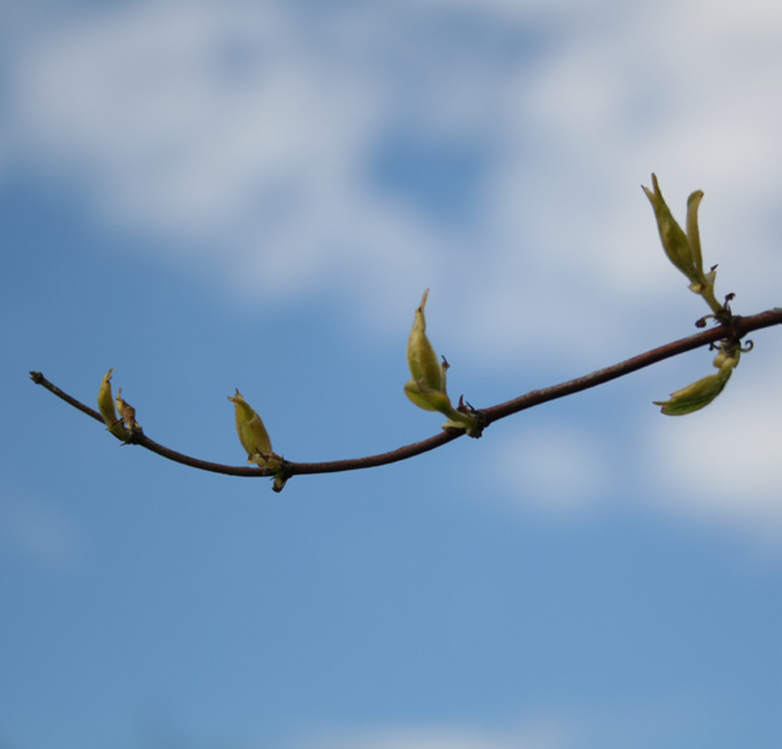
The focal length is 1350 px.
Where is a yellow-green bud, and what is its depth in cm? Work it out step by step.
Pixel: (430, 376)
Endpoints: (423, 294), (449, 428)
Size in the image = sqrt((449 - 423)^2 + (428 - 294)^2) = 136 px
Physical size ≈ 2.4 cm
Distance = focal length * physical size / size in the image = 1350 * 2.4 / 136 = 23.8 cm
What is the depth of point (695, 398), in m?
0.252
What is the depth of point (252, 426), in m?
0.265
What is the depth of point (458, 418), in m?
0.236
